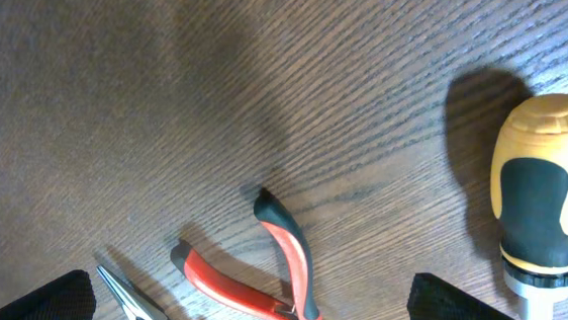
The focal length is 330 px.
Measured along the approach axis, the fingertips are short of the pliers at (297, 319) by 6.0 cm.
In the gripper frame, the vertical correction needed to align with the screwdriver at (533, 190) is 1.8 cm up.
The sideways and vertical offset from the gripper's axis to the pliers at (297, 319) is 2.6 cm right and 8.2 cm down.
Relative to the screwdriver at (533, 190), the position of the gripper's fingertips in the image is lower.
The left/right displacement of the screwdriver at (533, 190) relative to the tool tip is 9.5 cm right.
